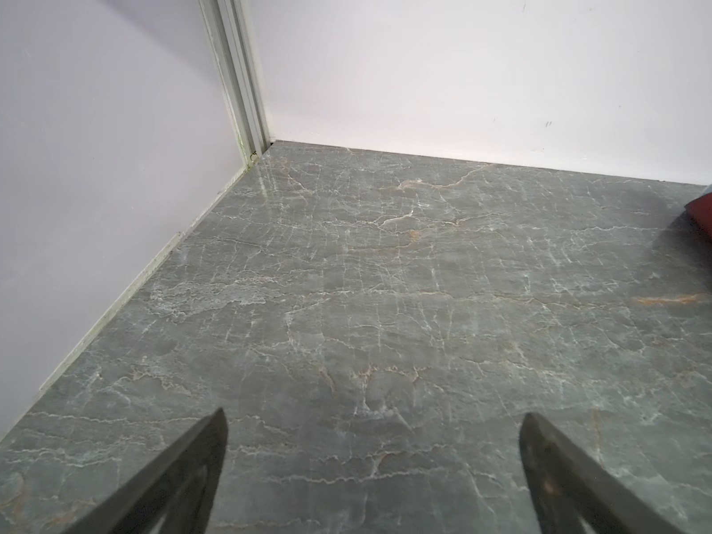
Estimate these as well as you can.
The surface at (504, 362) is how far from the camera?
Answer:
20.5 centimeters
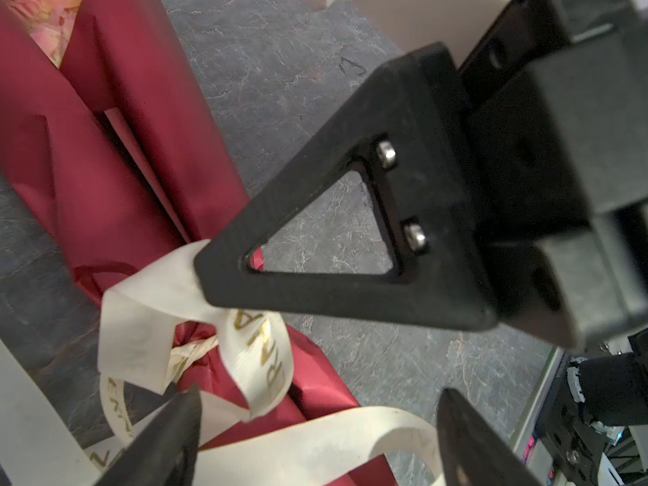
The surface at (512, 296) is how far from the camera?
Answer:
8.0 centimeters
